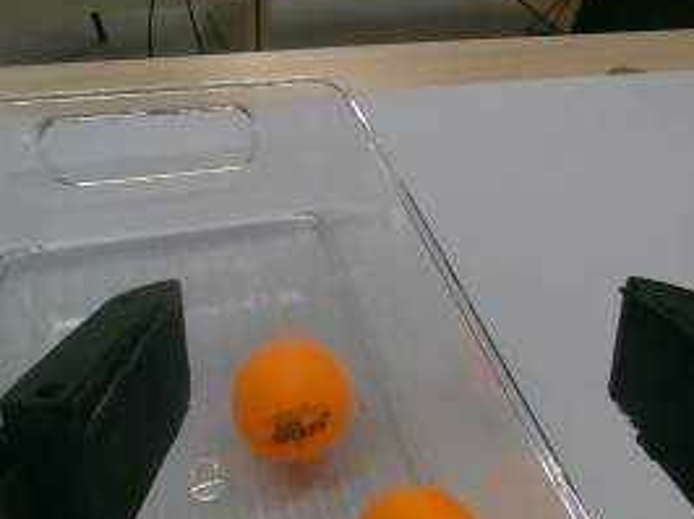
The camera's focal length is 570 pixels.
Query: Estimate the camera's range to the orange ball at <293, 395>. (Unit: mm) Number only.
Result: 179
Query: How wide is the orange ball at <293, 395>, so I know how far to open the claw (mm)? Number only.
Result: 38
